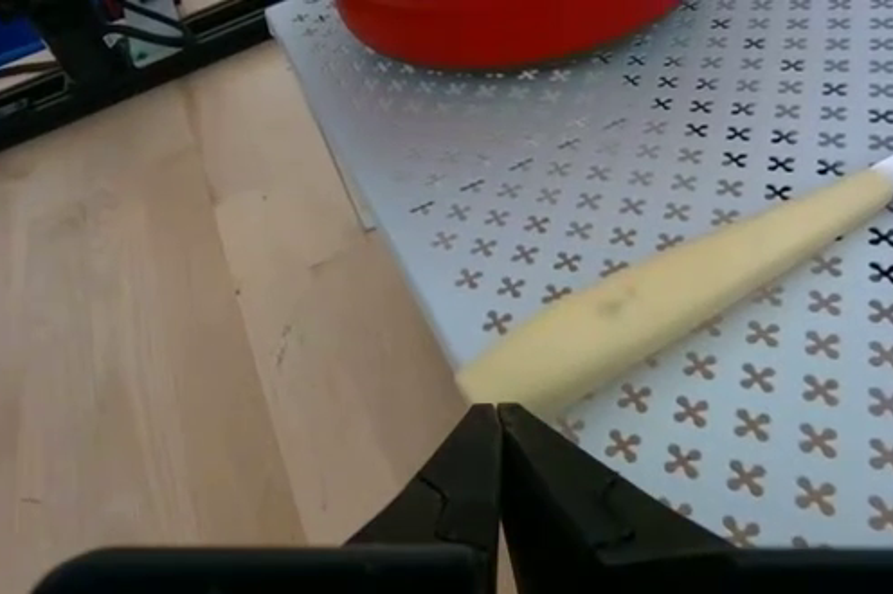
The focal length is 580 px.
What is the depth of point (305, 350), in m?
0.32
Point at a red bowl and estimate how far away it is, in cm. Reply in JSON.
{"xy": [460, 35], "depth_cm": 17.6}
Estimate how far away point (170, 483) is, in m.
0.29
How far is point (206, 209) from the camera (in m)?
0.41
